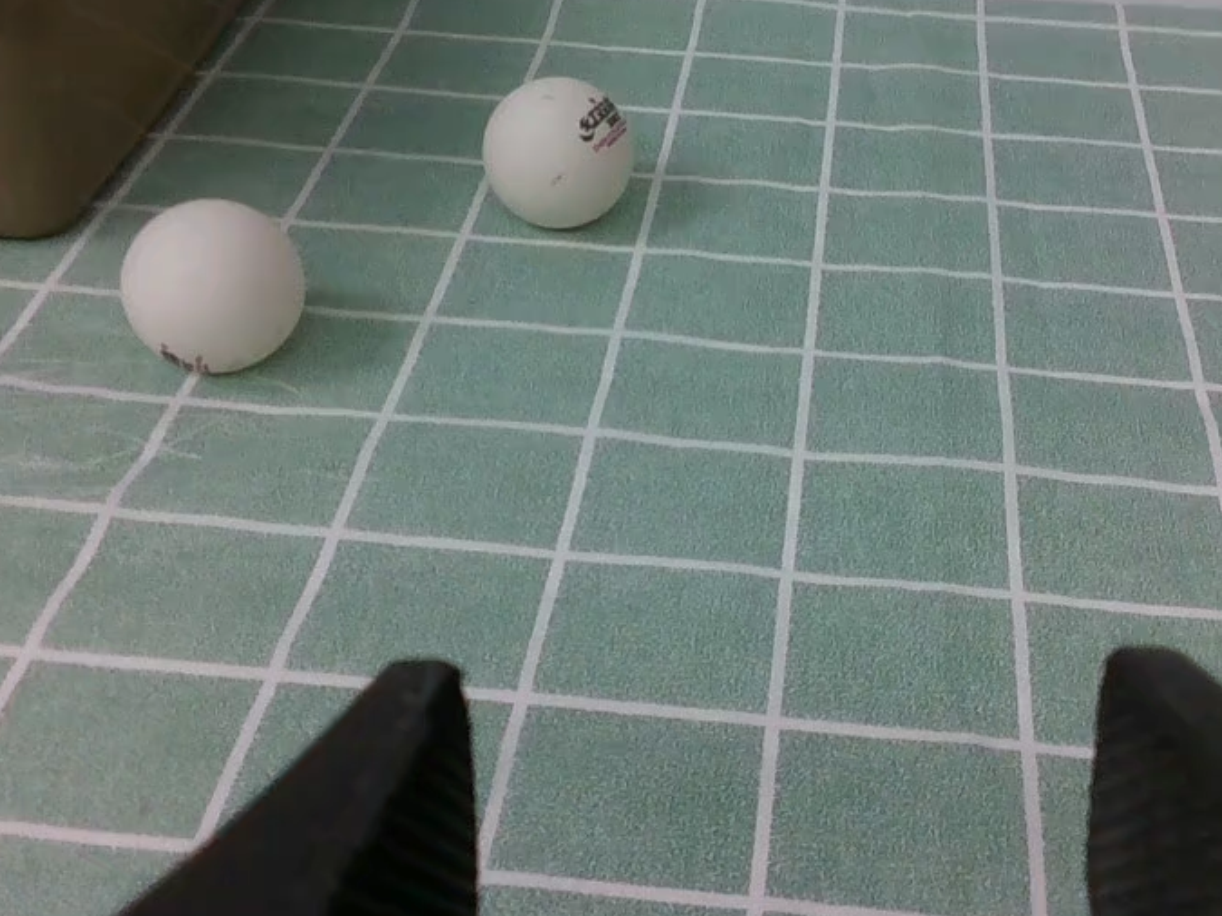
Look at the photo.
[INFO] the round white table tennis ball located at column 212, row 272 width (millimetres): 40
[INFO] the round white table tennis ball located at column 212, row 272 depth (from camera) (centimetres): 36
